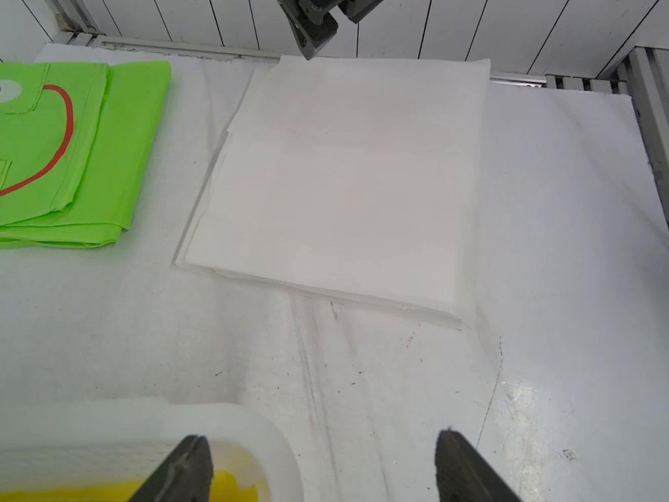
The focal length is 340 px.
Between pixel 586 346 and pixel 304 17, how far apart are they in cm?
29.1

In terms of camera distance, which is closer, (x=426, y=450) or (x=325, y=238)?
(x=426, y=450)

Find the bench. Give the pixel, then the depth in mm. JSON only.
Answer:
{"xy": [73, 327], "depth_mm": 257}

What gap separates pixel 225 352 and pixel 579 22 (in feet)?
1.553

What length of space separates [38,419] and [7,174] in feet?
0.875

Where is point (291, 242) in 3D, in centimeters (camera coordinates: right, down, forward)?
(-3.8, -0.7, 29.1)

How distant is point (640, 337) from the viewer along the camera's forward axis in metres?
0.270

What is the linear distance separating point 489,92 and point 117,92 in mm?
398

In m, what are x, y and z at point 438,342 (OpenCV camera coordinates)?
(0.076, 0.064, 0.262)

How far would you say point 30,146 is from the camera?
0.310 meters

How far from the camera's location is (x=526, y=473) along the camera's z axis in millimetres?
230

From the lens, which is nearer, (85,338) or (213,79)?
(85,338)

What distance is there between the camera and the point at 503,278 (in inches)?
11.24

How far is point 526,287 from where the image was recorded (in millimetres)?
283

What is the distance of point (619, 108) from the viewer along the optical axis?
367 mm

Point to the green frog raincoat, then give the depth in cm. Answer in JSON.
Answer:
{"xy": [47, 159], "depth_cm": 30.5}

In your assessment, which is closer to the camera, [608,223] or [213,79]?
[608,223]

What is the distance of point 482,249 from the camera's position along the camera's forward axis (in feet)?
0.968

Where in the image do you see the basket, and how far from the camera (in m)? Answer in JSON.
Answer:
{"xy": [47, 424], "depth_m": 0.147}

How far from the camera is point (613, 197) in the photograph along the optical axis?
321 mm
